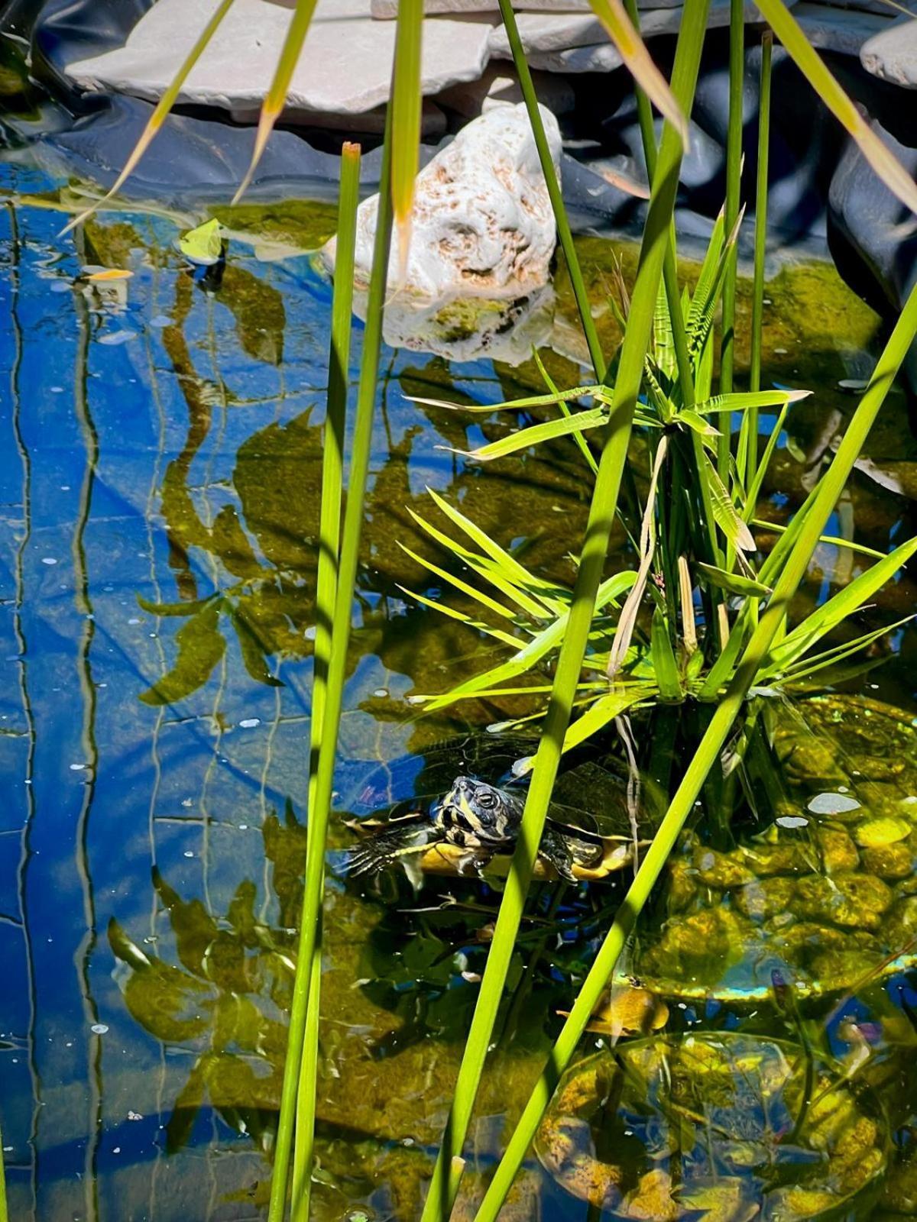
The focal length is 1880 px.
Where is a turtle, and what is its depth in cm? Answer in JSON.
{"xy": [489, 809], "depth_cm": 98.8}
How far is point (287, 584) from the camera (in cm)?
128.4
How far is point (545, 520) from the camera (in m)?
1.38
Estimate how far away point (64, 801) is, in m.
1.08
